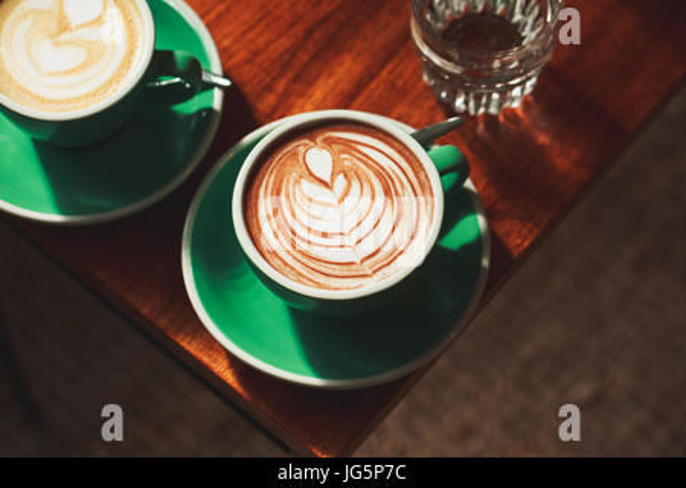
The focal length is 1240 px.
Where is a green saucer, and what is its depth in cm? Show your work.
Position in the image: (328, 336)
Opposite edges: (185, 278), (471, 311)
Size in the image = √((471 - 185)² + (311 - 278)²) = 288 px
Physical size ≈ 14.1 cm
Depth = focal length · physical size / size in the image = 1240 · 14.1 / 288 = 60.7 cm
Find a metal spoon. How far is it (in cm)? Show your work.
Position in the image: (436, 130)
Opposite edges: (416, 139), (464, 119)
Size in the image = √((464 - 416)² + (139 - 119)²) = 52 px
Physical size ≈ 2.5 cm
Depth = focal length · physical size / size in the image = 1240 · 2.5 / 52 = 59.6 cm
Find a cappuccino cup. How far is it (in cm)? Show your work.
Position in the image: (342, 208)
Opposite edges: (241, 247), (464, 159)
Size in the image = √((464 - 241)² + (247 - 159)²) = 240 px
Physical size ≈ 11.3 cm
Depth = focal length · physical size / size in the image = 1240 · 11.3 / 240 = 58.4 cm
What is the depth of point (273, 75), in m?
0.665
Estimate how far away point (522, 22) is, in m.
0.679
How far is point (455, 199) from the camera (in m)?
0.617
